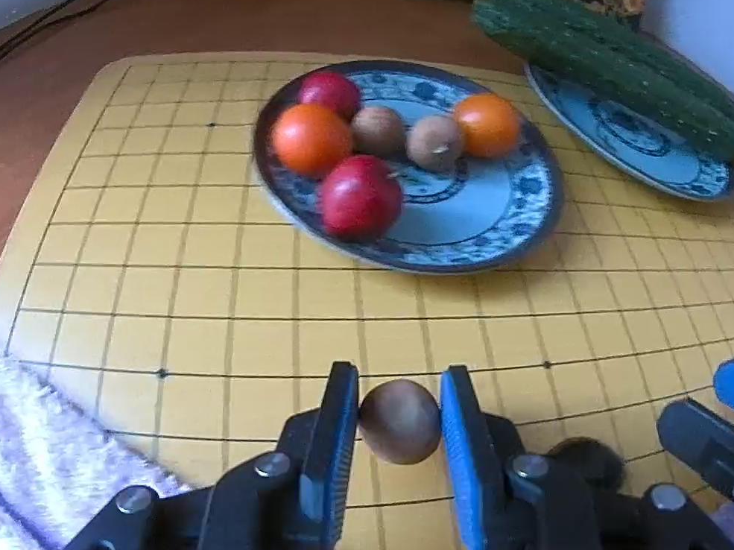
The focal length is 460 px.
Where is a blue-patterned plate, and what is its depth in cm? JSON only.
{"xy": [473, 220], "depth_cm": 20.1}
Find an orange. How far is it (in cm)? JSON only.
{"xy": [311, 139], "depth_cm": 17.9}
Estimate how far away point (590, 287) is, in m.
0.20
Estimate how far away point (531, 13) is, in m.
0.26
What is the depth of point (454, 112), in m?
0.21
